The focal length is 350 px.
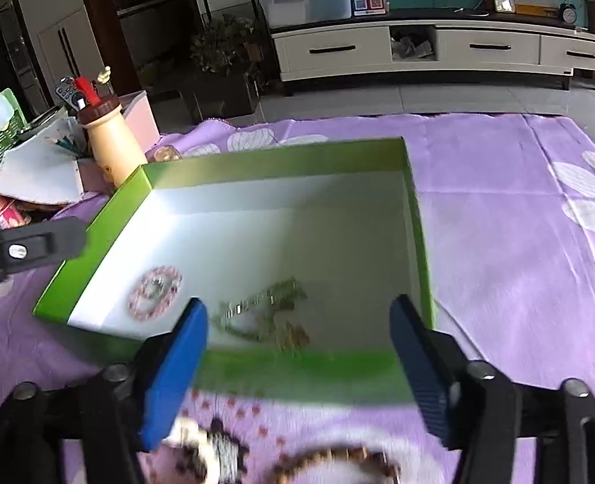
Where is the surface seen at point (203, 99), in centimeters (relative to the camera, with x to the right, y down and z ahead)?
(-51.4, -75.9, 173.1)

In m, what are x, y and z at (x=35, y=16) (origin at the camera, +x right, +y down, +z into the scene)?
(-2.202, -1.795, 1.816)

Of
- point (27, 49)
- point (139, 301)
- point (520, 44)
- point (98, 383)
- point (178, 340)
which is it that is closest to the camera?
point (98, 383)

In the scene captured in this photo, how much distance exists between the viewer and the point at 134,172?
340 mm

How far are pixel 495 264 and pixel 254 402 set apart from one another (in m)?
0.215

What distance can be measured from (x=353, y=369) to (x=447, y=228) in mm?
192

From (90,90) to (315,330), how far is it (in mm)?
415

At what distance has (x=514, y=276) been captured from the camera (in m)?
0.243

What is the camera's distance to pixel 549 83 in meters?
1.457

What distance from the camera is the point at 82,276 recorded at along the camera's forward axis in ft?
0.878

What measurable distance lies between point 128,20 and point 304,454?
10.972 ft

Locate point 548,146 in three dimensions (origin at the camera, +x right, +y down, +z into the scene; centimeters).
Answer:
(32.8, -11.7, 35.8)

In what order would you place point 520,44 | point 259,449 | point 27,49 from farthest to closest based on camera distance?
point 27,49
point 520,44
point 259,449

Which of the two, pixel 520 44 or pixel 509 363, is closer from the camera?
pixel 509 363

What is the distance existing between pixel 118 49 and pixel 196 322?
291.5 cm

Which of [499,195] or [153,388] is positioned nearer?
[153,388]

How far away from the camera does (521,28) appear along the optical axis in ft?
4.150

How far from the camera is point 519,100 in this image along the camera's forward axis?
1.398 m

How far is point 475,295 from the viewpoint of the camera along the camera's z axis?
24.1cm

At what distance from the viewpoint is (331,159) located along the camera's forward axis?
311mm

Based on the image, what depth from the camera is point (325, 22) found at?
4.950 ft

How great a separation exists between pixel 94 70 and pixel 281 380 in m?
2.902

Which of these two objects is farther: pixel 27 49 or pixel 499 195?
pixel 27 49
